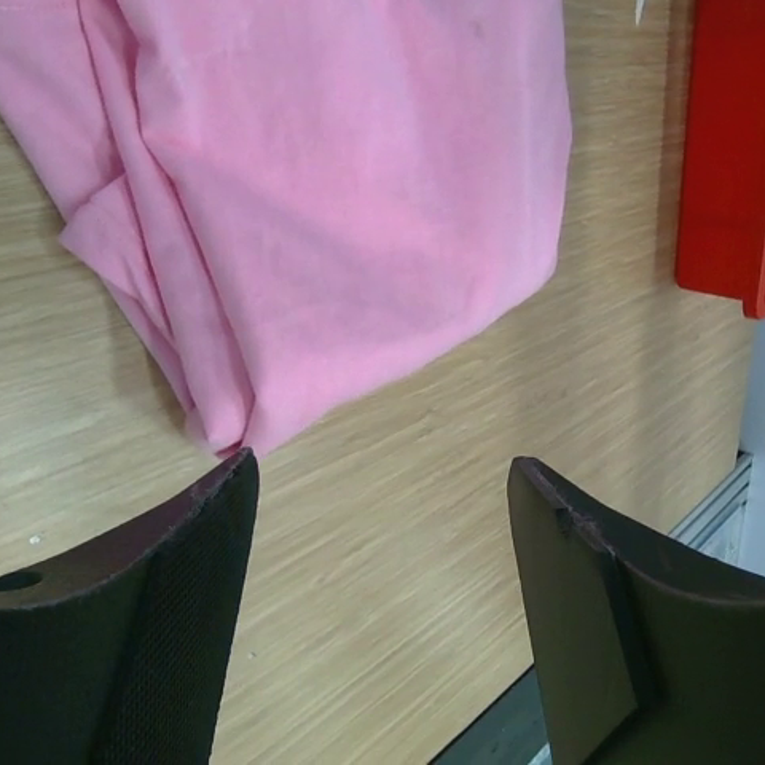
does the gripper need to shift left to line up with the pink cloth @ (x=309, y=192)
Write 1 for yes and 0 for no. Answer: 1
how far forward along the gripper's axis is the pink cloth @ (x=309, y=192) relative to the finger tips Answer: ~140mm
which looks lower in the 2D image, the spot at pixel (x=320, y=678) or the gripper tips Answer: the spot at pixel (x=320, y=678)
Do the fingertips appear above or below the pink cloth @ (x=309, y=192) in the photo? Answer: below
